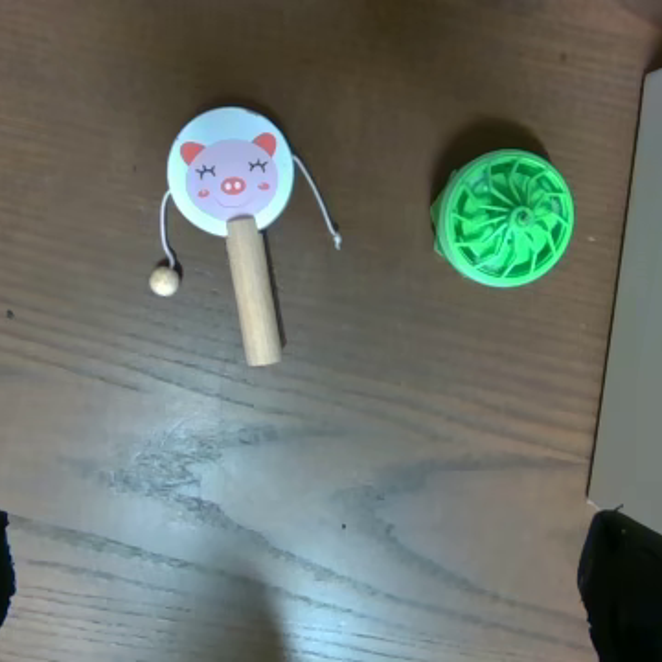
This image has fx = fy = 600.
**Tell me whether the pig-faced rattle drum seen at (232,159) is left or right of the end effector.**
left

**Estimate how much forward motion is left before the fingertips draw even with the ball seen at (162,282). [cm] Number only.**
15.6

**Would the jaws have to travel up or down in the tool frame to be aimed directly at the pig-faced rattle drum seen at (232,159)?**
up

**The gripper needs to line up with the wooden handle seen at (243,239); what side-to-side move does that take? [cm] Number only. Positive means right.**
-1.7

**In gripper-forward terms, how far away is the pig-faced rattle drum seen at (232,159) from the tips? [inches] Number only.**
6.6

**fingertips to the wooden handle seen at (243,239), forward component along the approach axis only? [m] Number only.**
0.156

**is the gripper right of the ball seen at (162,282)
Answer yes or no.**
yes

